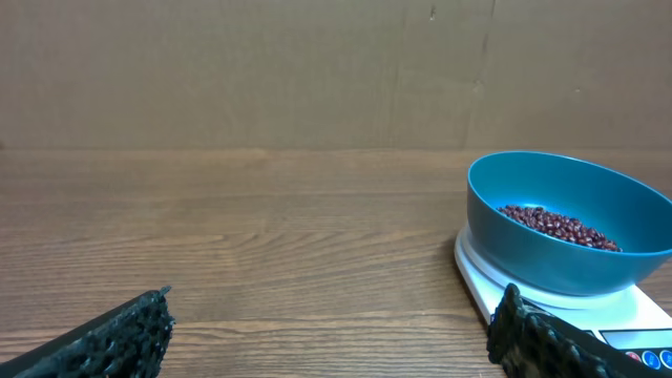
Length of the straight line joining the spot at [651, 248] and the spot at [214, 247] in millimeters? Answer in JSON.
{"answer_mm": 399}
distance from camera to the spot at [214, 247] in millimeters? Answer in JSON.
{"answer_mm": 365}
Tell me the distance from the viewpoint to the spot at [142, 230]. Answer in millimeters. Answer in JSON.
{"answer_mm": 385}
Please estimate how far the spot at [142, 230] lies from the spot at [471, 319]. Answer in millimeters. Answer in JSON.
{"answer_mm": 357}
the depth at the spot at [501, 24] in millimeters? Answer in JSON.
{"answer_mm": 542}
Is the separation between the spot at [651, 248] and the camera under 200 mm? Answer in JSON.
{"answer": false}
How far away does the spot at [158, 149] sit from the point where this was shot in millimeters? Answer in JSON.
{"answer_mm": 581}
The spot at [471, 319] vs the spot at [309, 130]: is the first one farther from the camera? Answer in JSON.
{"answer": false}
